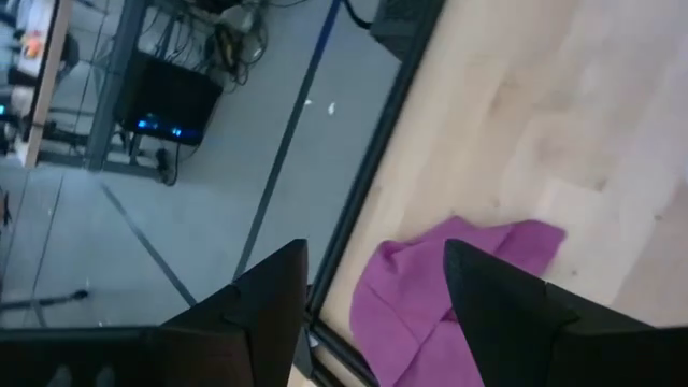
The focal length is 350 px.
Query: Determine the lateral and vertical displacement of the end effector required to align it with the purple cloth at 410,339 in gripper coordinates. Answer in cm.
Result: Right: 6.1 centimeters, down: 23.3 centimeters
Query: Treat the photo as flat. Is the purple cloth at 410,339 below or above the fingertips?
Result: Below
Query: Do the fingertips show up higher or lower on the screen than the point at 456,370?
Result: Higher
